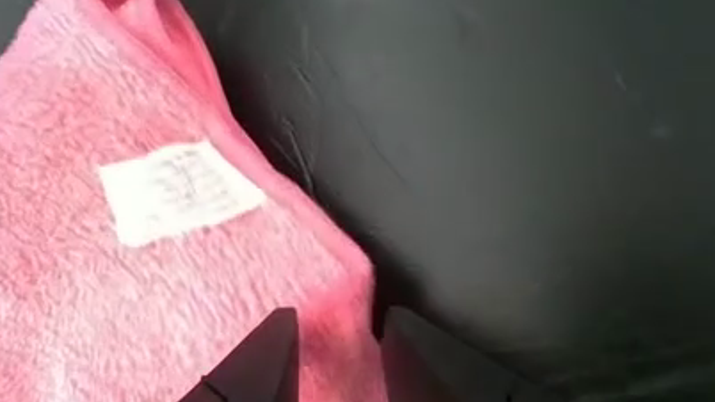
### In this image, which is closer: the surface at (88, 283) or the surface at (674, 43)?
The nearer one is the surface at (674, 43).

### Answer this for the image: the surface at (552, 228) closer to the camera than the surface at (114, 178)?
Yes.

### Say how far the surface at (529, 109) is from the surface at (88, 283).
Somewhere around 11.3 cm.

